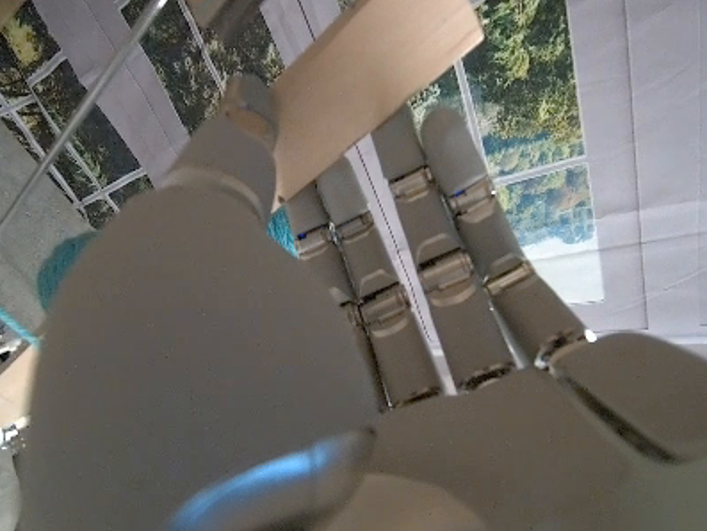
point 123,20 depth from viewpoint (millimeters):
626
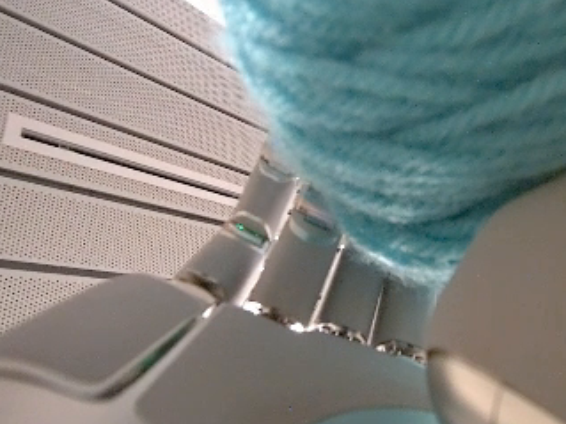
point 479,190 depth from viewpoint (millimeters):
67
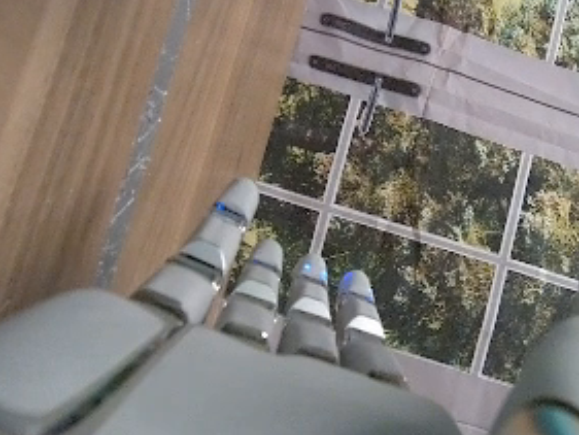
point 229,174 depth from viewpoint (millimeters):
405
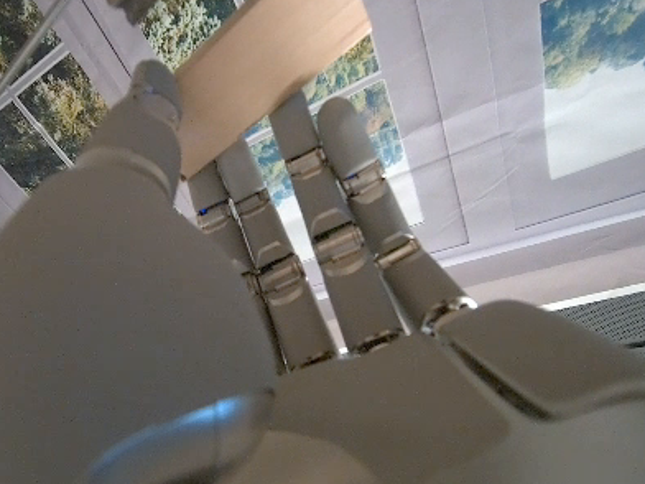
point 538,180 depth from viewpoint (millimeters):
533
